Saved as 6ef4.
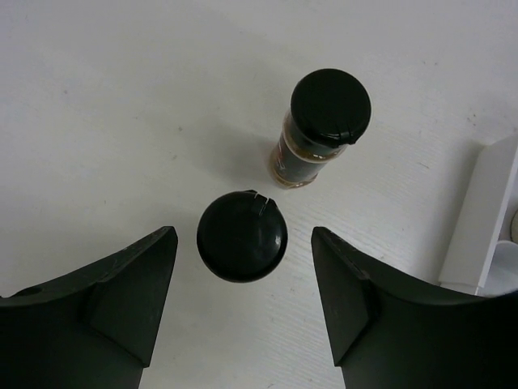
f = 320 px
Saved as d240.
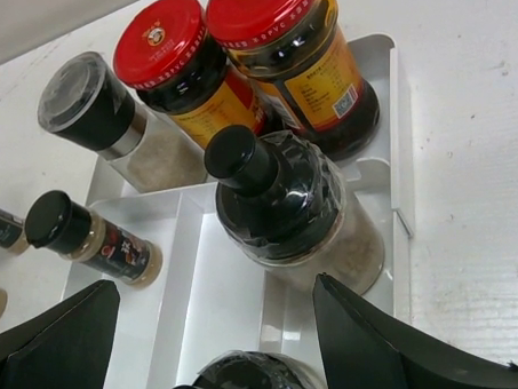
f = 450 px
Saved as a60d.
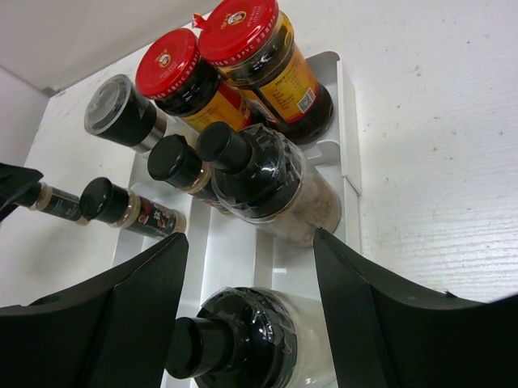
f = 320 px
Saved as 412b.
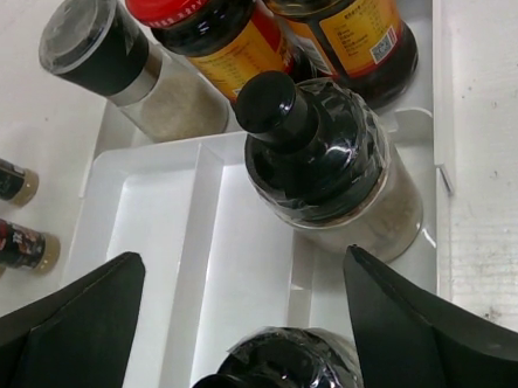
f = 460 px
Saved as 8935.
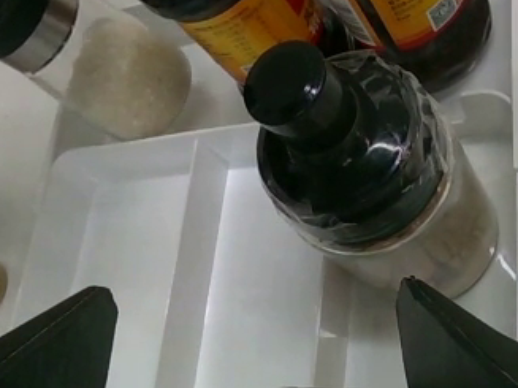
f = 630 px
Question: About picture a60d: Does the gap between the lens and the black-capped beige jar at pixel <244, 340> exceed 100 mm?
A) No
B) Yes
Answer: B

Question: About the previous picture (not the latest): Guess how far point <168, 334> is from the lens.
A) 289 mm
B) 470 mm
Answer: A

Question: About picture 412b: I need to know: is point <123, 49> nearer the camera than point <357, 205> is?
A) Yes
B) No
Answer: B

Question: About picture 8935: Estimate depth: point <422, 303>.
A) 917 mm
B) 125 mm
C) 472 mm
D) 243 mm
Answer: B

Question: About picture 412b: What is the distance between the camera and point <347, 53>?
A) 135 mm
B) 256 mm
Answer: B

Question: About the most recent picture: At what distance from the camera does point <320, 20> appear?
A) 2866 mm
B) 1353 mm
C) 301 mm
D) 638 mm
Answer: C

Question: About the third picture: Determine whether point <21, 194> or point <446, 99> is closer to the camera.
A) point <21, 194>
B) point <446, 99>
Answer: B

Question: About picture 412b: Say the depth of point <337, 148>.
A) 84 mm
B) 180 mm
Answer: B

